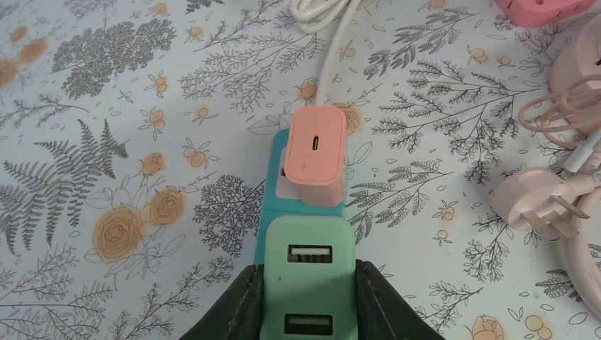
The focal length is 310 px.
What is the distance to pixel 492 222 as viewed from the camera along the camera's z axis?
0.191m

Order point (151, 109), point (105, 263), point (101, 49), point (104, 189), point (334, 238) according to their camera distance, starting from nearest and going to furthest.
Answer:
point (334, 238), point (105, 263), point (104, 189), point (151, 109), point (101, 49)

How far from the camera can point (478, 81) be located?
0.228 meters

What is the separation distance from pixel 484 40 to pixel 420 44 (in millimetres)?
49

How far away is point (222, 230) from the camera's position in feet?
0.708

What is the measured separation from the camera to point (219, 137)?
0.244m

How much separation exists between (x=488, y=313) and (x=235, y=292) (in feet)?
0.549

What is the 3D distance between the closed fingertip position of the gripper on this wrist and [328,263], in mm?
15

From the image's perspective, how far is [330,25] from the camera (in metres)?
0.269

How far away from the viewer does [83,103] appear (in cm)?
27.9

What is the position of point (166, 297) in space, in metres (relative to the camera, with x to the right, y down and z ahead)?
(-0.091, 0.086, 0.205)

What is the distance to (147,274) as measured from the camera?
0.212 m

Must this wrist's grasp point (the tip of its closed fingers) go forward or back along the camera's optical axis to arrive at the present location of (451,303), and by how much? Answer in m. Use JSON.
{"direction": "forward", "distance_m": 0.084}

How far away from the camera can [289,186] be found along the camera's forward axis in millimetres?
186

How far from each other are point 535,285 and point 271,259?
0.574 ft

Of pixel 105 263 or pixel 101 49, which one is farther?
pixel 101 49

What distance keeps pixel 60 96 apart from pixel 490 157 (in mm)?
370

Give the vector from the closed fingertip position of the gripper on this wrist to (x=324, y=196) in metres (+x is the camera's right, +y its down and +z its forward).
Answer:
(0.010, -0.020, 0.065)

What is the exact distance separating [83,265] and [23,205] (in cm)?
8.4

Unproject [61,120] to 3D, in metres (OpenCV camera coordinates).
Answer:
(-0.219, -0.044, 0.276)

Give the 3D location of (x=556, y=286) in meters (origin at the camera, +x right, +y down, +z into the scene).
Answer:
(0.146, 0.067, 0.174)

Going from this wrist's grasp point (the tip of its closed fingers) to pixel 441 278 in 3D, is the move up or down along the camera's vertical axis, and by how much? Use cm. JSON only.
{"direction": "down", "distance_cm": 3.1}

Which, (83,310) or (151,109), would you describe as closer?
(83,310)

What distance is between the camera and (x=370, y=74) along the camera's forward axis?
0.244 meters

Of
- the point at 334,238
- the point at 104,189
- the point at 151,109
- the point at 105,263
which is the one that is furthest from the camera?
the point at 151,109

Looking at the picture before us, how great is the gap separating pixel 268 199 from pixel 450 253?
0.117 m

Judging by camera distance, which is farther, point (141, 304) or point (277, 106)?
point (277, 106)
